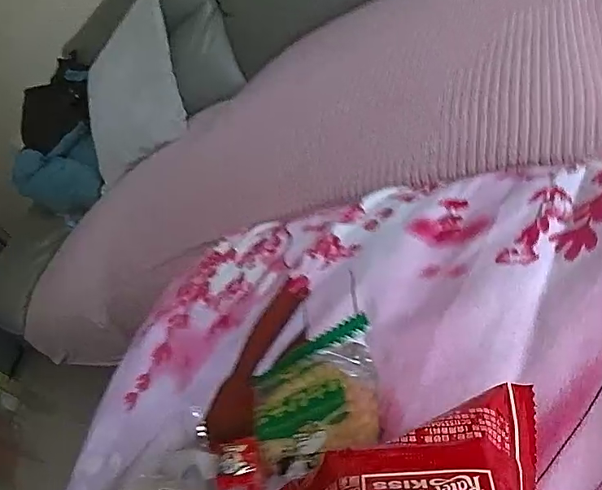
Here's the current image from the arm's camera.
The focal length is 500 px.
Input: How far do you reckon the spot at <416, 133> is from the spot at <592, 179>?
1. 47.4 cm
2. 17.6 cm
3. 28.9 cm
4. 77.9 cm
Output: 2
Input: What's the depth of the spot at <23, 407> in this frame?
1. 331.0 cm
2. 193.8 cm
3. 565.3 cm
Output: 1
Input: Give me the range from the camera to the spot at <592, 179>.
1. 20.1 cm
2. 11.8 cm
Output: 1
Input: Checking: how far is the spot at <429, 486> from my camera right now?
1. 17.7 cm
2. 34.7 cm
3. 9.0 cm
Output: 3
